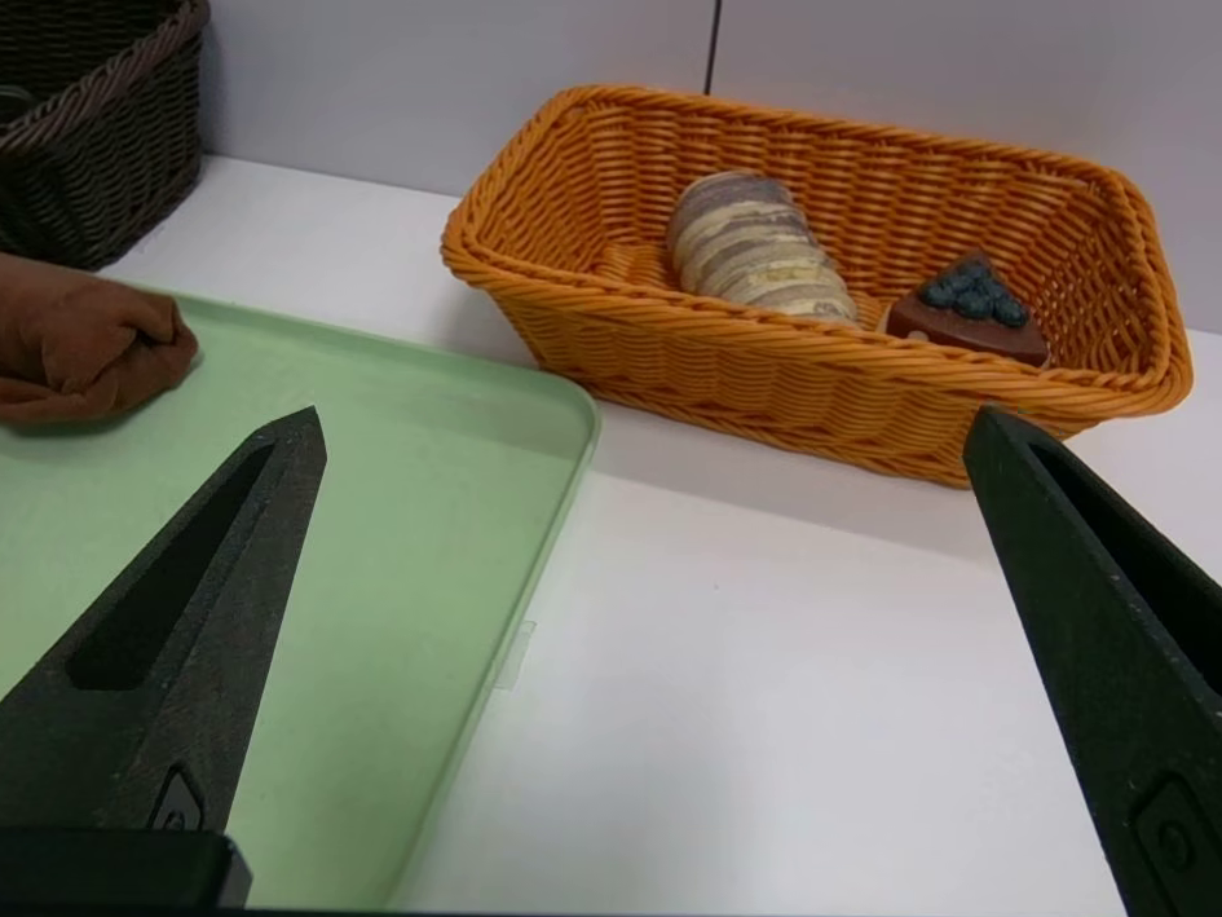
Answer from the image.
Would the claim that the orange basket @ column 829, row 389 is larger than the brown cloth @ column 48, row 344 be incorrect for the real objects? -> no
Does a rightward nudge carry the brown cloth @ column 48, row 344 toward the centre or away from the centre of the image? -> toward the centre
